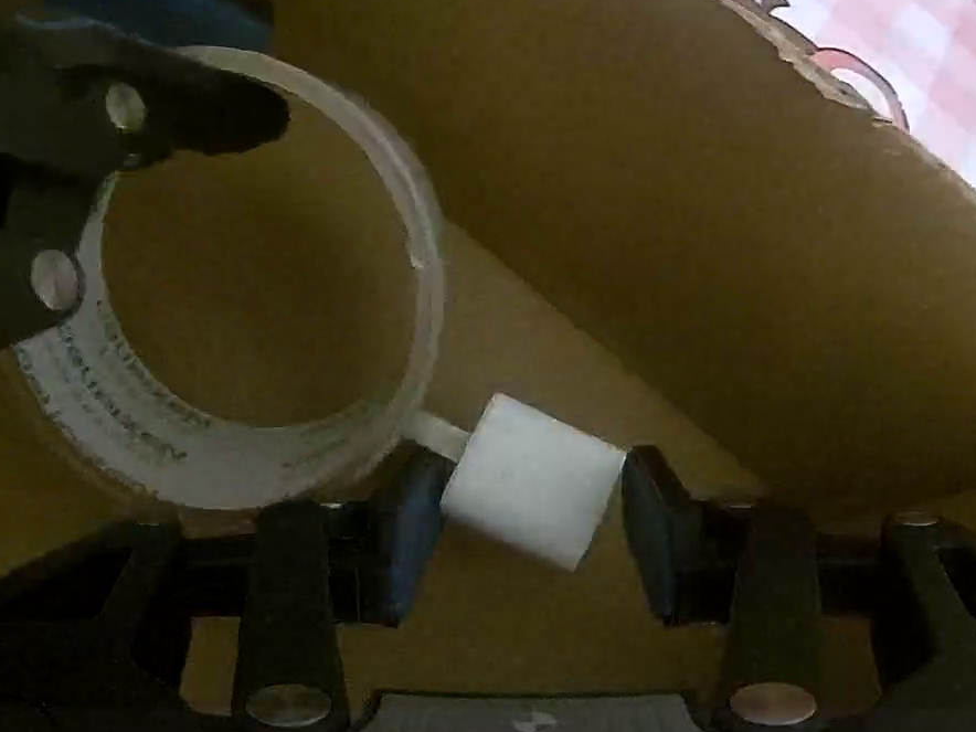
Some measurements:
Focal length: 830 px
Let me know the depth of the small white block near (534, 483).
13 cm.
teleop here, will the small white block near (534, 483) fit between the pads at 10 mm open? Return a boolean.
False
